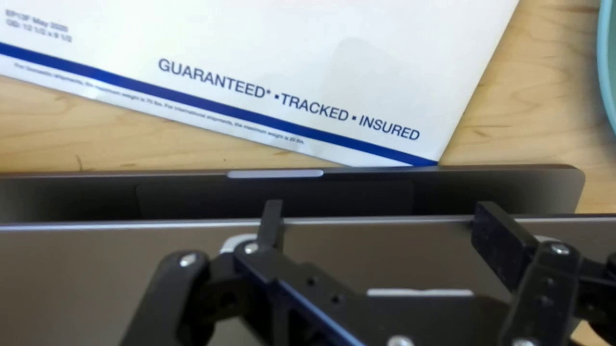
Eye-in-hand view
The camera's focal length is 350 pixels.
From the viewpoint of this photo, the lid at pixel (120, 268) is 17 cm away.
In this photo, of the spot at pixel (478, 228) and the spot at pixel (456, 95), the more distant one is the spot at pixel (456, 95).
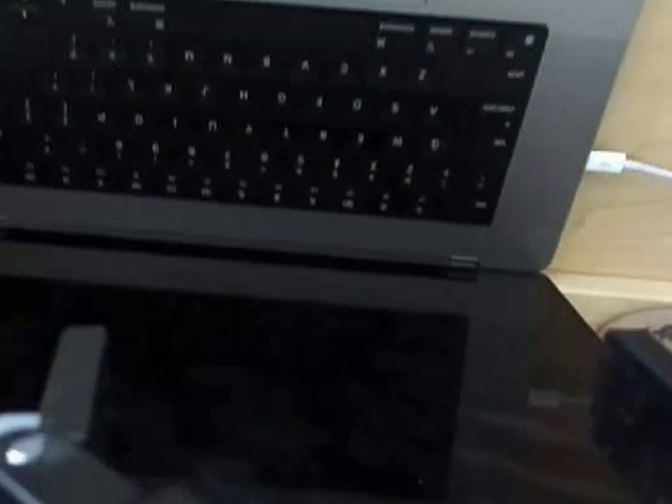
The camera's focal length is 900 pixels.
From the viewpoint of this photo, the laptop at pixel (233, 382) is 37 cm away.
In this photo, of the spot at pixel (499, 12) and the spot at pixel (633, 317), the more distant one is the spot at pixel (633, 317).
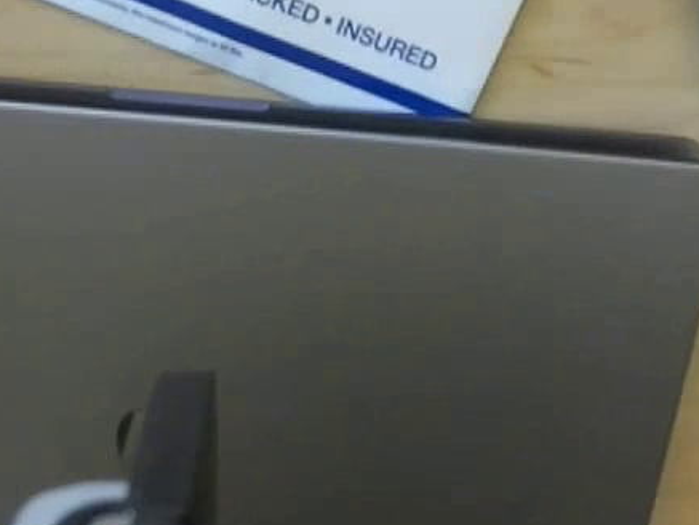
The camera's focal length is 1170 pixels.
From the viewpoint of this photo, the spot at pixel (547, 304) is 42 cm away.
